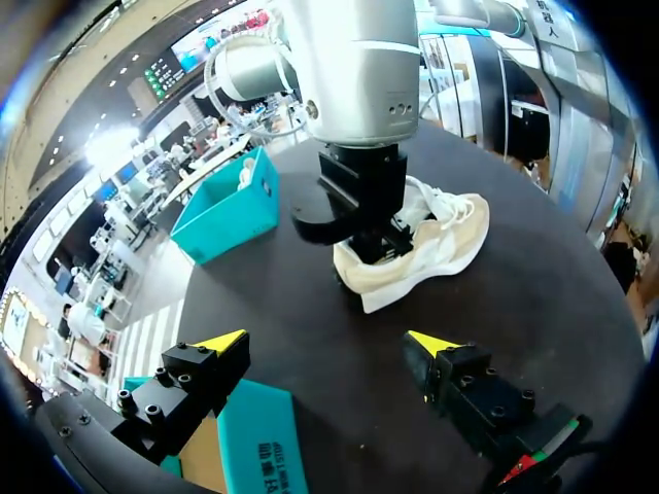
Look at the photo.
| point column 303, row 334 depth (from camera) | 33.4 centimeters |
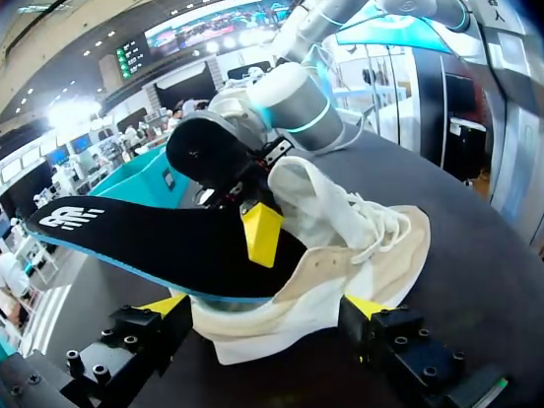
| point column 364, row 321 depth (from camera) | 7.4 centimeters |
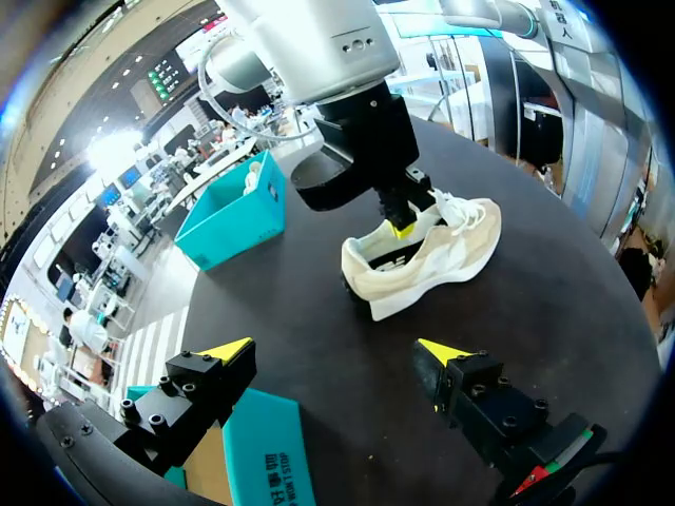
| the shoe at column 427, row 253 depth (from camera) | 25.7 centimeters |
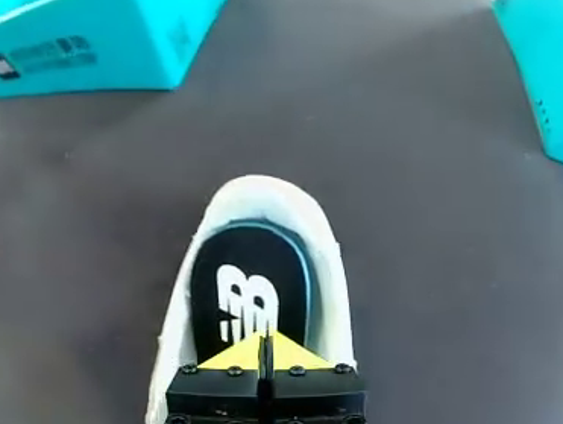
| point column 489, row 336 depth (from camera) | 20.8 centimeters |
